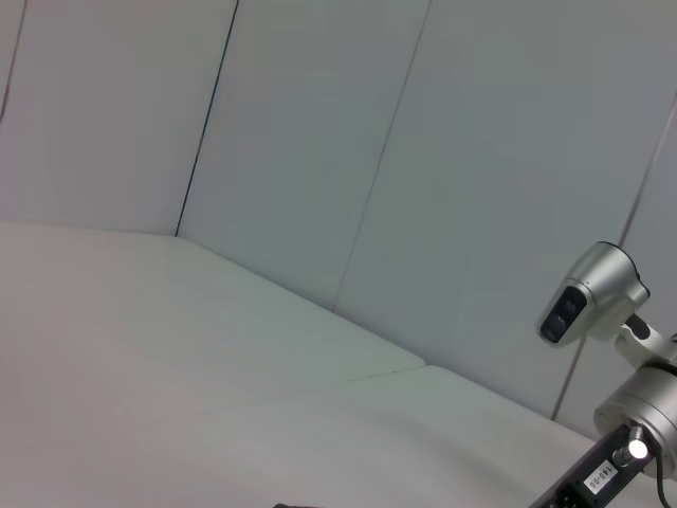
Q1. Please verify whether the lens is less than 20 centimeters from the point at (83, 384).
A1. no

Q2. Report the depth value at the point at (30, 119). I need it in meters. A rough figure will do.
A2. 0.96 meters

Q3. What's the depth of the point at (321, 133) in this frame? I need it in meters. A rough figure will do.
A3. 1.10 meters

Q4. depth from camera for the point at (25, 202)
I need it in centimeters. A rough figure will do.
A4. 99 centimeters

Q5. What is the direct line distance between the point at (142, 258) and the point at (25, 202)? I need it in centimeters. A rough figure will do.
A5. 19 centimeters

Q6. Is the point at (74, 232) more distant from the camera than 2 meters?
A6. no

